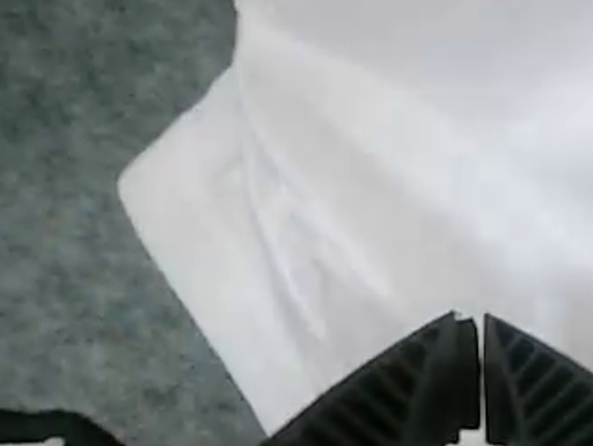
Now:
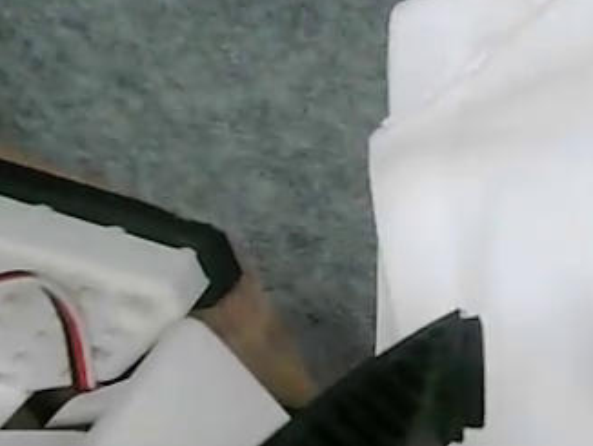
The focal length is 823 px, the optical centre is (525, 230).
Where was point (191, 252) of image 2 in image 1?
[58, 441]
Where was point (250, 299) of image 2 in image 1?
out of view
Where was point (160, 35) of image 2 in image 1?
out of view
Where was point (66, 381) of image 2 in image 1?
out of view
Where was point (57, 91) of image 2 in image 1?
out of view
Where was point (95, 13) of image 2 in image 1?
out of view
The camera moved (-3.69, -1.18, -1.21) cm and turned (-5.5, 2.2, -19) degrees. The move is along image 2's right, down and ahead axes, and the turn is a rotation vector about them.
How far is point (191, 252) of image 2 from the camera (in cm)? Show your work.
Same point in image 1: (58, 441)
Lens distortion: small
With the camera's turn undone = (58, 441) rotated by (5.5, -2.2, 19) degrees = (-10, 195)
Shift in x = -10 − 191 = -201 px
Pixels from centre = -10 − 525 = -535 px
Depth = (focal length × move right − pixels from centre × move ahead) ÷ shift = (823 × (-3.69) − (-535) × (-1.21)) ÷ (-201) = (-3036.87 − 647.35) ÷ (-201) = -3684.22 ÷ (-201) = 18.3 cm
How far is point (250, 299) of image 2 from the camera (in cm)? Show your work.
Same point in image 1: out of view, so can't triangulate
Depth ≈ 18.8 cm
